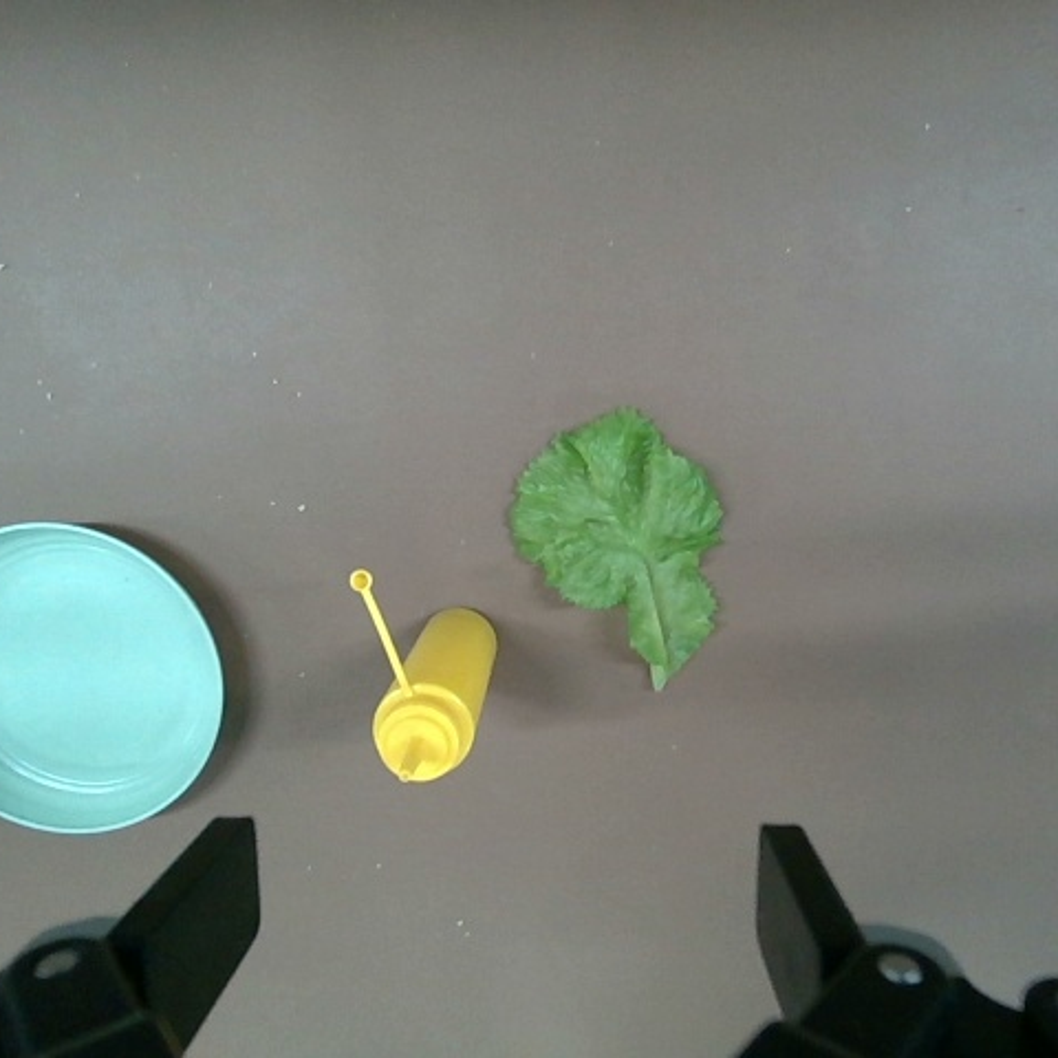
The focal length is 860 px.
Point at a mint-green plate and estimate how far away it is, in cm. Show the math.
Location: (60, 673)
Opposite edges: (59, 525), (59, 832)
Apparent size = 832 - 525 = 307 px
Physical size ≈ 19.7 cm
Depth = focal length * physical size / apparent size = 860 * 19.7 / 307 = 55.2 cm
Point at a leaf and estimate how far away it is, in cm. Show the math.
Location: (618, 516)
Opposite edges: (546, 447), (713, 614)
Apparent size = sqrt((713 - 546)^2 + (614 - 447)^2) = 236 px
Physical size ≈ 14.5 cm
Depth = focal length * physical size / apparent size = 860 * 14.5 / 236 = 52.8 cm
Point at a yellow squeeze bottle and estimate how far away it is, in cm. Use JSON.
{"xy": [430, 706], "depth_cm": 39.4}
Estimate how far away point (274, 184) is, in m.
0.49
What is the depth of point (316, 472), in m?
0.52
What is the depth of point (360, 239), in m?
0.50
